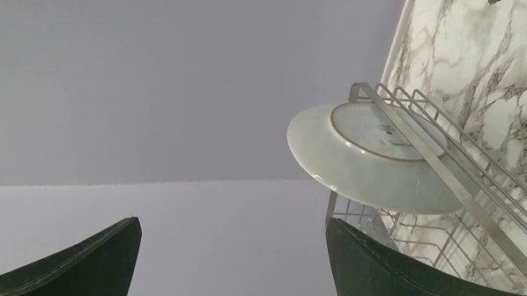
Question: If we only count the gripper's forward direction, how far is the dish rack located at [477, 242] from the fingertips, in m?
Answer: 0.126

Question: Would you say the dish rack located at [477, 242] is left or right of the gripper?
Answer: right

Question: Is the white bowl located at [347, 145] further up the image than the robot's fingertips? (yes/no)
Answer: yes

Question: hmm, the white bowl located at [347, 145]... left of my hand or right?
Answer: right

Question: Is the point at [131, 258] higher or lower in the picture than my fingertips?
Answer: lower

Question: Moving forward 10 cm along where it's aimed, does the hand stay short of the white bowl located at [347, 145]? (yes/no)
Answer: yes

